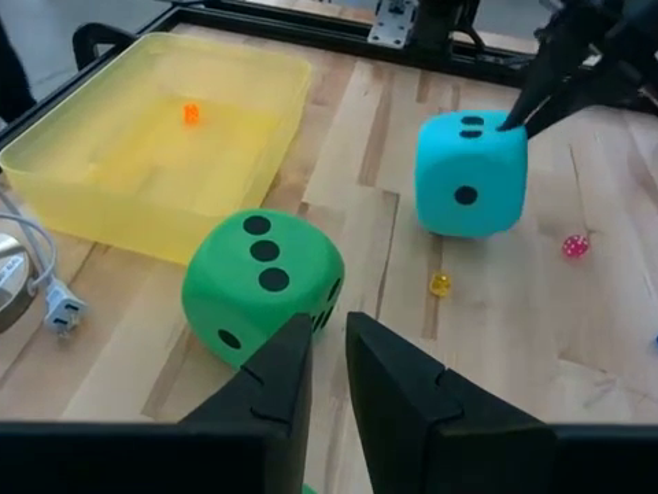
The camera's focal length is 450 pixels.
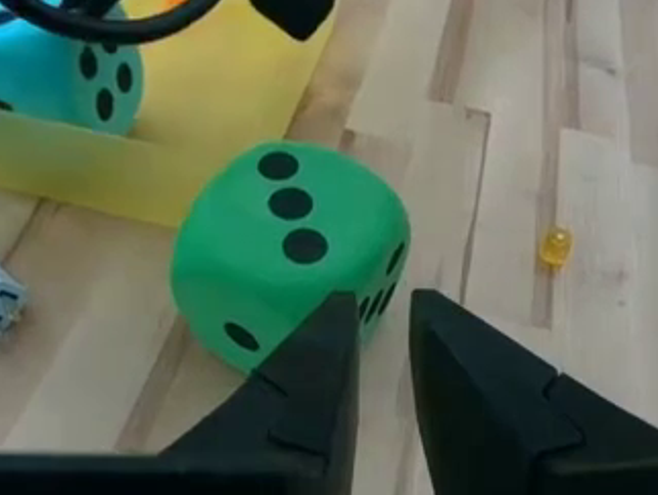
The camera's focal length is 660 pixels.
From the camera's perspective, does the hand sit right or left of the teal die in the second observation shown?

Right.

